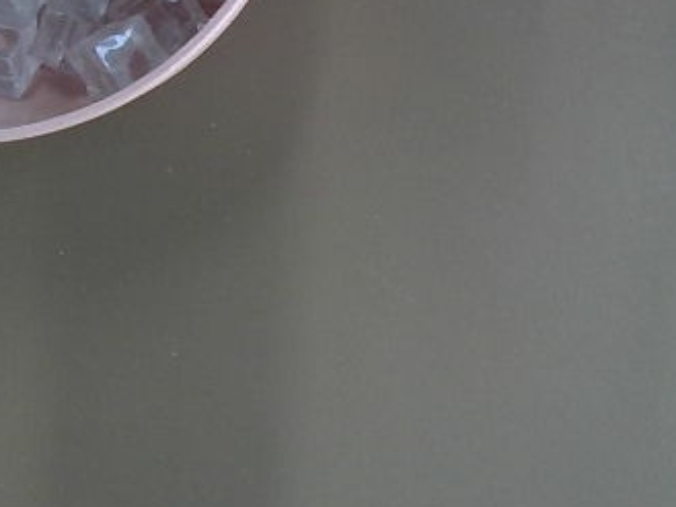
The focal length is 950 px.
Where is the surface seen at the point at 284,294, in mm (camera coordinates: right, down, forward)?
(-20, 15, 362)

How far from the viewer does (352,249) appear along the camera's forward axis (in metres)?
0.36

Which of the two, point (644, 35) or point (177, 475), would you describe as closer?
point (644, 35)

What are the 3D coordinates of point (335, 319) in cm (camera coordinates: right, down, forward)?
(-0.1, 2.5, 36.2)

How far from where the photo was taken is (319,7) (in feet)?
1.16

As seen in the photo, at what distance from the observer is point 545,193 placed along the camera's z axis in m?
0.35

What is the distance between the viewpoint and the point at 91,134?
0.36 m

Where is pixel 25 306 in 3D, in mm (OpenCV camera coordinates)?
(-119, 20, 369)

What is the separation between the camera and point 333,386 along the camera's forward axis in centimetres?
36.3

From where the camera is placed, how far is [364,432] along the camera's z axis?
364 mm

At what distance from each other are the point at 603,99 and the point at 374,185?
0.09 metres

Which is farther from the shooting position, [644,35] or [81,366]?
[81,366]

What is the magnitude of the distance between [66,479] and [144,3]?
0.607 ft

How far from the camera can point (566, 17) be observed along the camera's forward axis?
34.7 centimetres

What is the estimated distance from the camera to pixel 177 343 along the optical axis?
1.202 ft

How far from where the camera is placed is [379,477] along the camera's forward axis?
36.5cm

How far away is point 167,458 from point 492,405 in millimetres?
124

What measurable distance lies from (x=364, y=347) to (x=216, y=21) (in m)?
0.15

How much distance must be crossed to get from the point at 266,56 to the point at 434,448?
16.1 centimetres

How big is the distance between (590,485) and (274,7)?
0.706 feet
